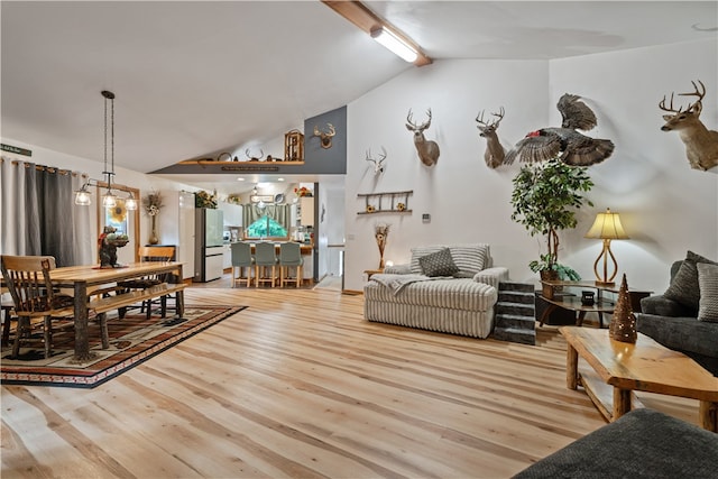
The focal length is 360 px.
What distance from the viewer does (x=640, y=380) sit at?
1580mm

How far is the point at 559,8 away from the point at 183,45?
12.1 ft

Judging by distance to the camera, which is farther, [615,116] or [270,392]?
[615,116]

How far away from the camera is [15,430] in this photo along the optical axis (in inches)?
72.3

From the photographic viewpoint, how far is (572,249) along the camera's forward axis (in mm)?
4516

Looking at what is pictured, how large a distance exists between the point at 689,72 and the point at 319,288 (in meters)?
5.95

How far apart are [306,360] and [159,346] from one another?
1.42 meters

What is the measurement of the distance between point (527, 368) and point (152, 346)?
3.23 meters

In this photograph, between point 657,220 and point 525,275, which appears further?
point 525,275

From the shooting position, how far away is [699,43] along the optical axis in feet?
12.3

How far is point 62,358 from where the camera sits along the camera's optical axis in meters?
2.91

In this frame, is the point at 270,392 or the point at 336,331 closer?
the point at 270,392

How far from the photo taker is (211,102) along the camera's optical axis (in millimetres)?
4895

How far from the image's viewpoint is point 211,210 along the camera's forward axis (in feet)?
25.4

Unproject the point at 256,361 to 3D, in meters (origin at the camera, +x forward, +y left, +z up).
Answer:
(2.90, 0.84, -1.00)

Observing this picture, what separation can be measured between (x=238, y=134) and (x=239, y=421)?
542cm

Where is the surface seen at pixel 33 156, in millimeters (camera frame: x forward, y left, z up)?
(4566, 4183, 1066)

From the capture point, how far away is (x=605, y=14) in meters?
3.37

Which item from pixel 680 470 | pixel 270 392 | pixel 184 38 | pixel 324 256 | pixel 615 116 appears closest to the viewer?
pixel 680 470

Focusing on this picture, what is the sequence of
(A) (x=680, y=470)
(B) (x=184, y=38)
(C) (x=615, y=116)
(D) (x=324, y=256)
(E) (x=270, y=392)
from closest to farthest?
(A) (x=680, y=470), (E) (x=270, y=392), (B) (x=184, y=38), (C) (x=615, y=116), (D) (x=324, y=256)

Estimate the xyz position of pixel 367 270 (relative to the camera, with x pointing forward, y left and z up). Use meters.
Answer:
(5.93, -0.14, -0.52)

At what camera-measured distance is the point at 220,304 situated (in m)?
5.24

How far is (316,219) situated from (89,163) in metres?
3.97
